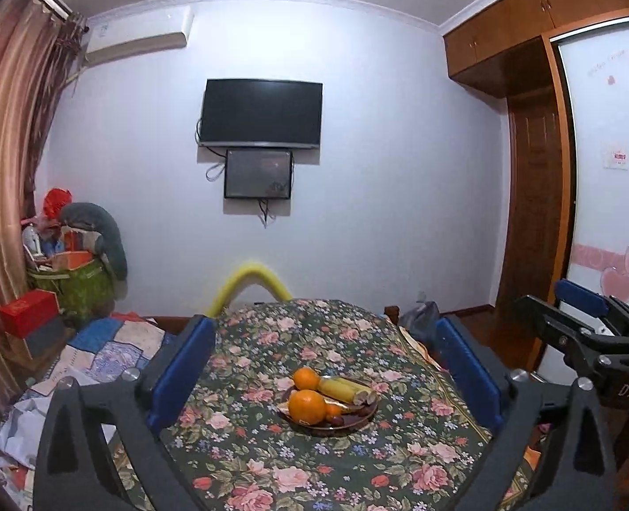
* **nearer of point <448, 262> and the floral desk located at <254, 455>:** The floral desk located at <254, 455>.
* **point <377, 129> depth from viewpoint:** 1.7 m.
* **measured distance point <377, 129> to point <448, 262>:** 1.2 m.
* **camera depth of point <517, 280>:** 1.9 m.
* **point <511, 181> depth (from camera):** 1.9 m.
